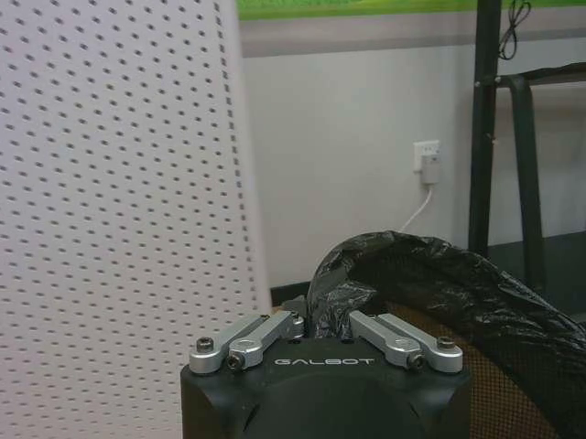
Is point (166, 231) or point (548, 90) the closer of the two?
point (166, 231)

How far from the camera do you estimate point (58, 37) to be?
1.113 ft

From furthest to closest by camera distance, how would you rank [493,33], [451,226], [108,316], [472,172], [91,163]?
[451,226]
[472,172]
[493,33]
[108,316]
[91,163]

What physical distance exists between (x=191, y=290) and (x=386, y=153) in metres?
0.761

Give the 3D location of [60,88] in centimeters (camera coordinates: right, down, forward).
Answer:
(-22.6, -13.3, 35.0)

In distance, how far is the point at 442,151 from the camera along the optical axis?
1.060 meters

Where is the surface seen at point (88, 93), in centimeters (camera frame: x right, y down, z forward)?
(-20.2, -13.0, 35.6)

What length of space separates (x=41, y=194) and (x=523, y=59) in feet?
4.082

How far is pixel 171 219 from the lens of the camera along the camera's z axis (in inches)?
15.83

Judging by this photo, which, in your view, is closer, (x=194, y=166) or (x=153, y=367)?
(x=194, y=166)

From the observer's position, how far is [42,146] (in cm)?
35.9

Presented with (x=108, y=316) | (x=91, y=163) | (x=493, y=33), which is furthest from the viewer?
(x=493, y=33)

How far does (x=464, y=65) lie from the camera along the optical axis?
101.0 cm

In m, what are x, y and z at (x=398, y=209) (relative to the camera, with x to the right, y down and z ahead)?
(0.316, -0.044, 1.074)

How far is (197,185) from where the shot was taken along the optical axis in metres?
0.399

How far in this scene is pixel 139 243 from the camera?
402mm

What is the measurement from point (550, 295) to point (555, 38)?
77.4 cm

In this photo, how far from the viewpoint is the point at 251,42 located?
0.866 metres

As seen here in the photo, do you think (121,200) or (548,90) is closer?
(121,200)

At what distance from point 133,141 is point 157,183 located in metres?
0.049

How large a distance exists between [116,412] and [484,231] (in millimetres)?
974

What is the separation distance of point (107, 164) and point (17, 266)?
14.8 cm

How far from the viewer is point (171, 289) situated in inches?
16.64
